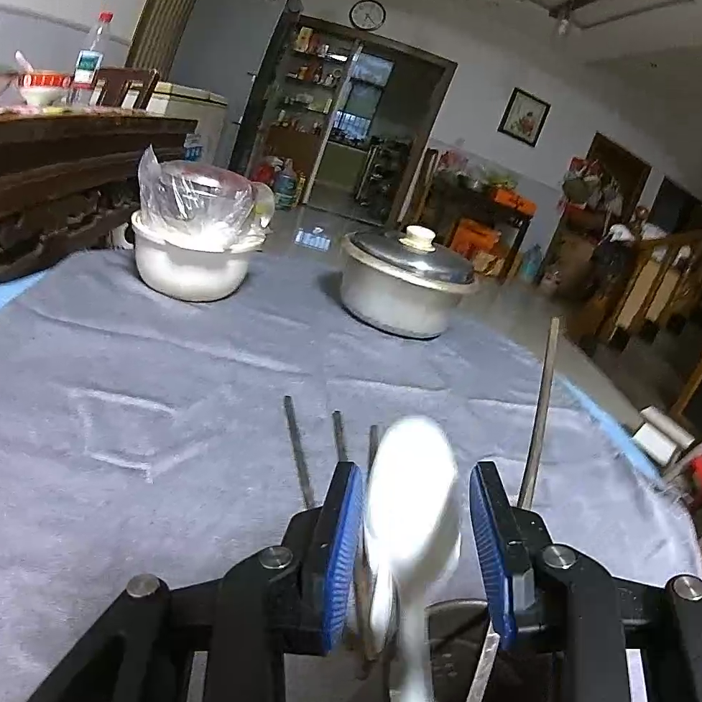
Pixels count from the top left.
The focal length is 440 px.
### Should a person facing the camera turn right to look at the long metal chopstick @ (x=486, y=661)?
no

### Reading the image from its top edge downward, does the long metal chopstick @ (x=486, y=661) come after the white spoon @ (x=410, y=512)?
yes

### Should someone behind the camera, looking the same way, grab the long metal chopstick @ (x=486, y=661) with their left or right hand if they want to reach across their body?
left

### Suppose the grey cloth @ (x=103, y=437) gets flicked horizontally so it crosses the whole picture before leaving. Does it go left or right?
right

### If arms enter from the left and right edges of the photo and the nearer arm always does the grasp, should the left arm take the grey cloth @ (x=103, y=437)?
yes

